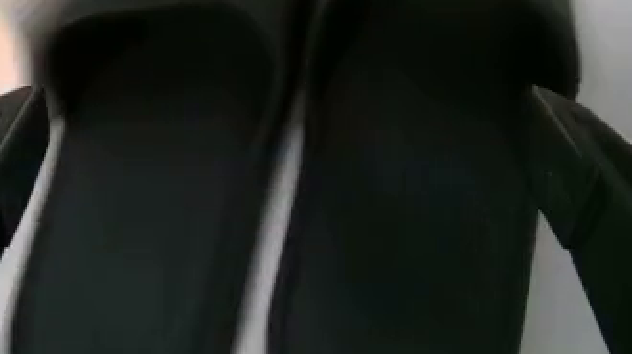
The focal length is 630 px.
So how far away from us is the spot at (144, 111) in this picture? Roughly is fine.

about 28 cm

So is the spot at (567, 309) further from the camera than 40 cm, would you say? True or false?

false

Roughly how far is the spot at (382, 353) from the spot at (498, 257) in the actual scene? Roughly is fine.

about 6 cm

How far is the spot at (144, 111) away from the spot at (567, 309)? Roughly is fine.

about 19 cm

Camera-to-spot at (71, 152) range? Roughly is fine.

about 27 cm

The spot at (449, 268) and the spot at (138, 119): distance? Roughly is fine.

about 15 cm

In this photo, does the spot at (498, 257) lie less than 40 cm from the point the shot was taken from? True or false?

true

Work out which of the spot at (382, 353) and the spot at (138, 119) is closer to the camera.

the spot at (382, 353)

